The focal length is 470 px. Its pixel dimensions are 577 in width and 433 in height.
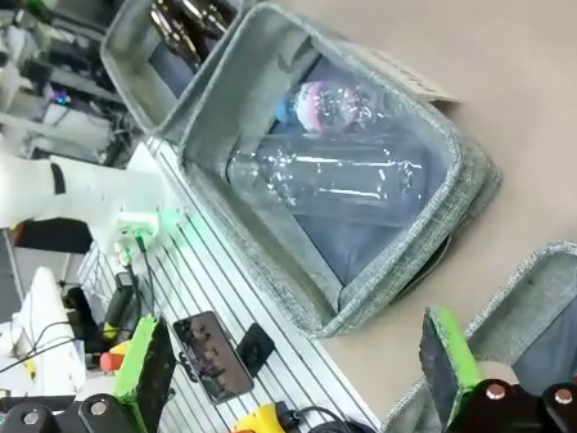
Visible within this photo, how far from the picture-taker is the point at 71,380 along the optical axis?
2.930 ft

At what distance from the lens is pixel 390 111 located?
44.8 cm

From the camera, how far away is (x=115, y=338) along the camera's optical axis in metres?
0.968

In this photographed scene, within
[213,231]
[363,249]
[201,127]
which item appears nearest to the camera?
[363,249]

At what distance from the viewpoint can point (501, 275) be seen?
0.374 m

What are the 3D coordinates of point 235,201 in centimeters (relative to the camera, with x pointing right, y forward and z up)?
(-6.1, 53.3, 1.8)

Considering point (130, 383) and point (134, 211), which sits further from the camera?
point (134, 211)

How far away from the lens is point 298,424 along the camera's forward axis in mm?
656

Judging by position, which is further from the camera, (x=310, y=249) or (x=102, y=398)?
(x=310, y=249)

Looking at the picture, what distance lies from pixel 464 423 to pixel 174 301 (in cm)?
83.4

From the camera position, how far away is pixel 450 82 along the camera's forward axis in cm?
42.6

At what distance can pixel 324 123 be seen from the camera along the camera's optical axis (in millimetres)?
503

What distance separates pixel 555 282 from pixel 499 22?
250 millimetres

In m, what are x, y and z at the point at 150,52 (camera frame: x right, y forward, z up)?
(-0.246, 0.773, 0.293)

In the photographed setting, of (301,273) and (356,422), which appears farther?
(356,422)

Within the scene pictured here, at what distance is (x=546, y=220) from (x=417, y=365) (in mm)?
178

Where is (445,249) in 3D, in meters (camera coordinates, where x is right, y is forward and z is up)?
(0.144, 0.411, -0.031)

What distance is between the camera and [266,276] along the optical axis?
450 mm

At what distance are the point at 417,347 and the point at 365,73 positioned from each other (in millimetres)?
252

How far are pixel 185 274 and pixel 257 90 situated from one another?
44.0 centimetres

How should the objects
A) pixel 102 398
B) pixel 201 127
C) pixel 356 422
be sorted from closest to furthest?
pixel 102 398
pixel 201 127
pixel 356 422

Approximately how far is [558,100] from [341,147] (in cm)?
23.0

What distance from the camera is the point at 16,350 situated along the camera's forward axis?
1.062m
